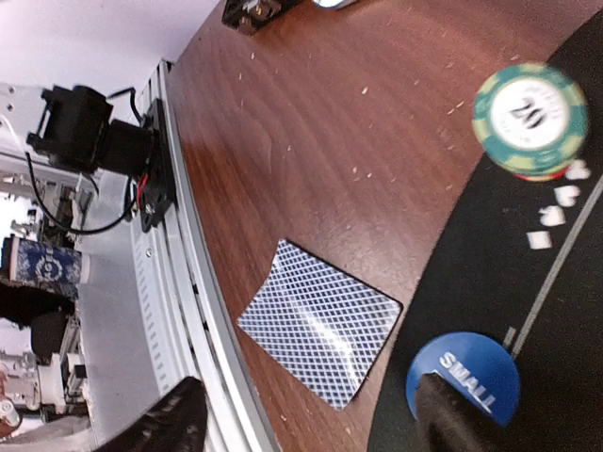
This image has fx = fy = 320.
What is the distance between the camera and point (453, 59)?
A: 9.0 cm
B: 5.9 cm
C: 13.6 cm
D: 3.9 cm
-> C
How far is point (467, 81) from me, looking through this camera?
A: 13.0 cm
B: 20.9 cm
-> A
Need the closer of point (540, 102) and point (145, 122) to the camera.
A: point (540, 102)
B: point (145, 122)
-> A
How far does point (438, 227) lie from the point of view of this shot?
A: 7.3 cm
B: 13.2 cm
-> B
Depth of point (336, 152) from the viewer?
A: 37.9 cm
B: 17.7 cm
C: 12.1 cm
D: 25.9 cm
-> B
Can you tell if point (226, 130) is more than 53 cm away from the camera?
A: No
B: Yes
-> A
